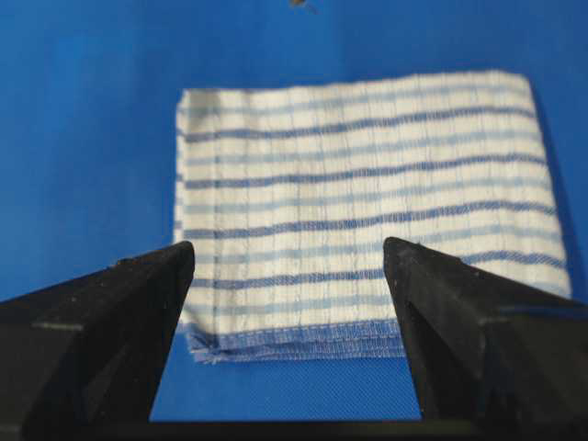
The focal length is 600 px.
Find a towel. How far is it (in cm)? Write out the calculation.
Position in the image: (297, 179)
Edge pixels: (174, 230), (554, 206)
Size in pixels = sqrt((554 - 174)**2 + (230 - 206)**2) = 381 px
Real size ~ 18.3 cm
Depth = focal length * real size / size in pixels = 600 * 18.3 / 381 = 28.8 cm
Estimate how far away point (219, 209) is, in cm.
30.1
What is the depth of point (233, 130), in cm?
31.8
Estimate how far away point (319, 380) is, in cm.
26.9
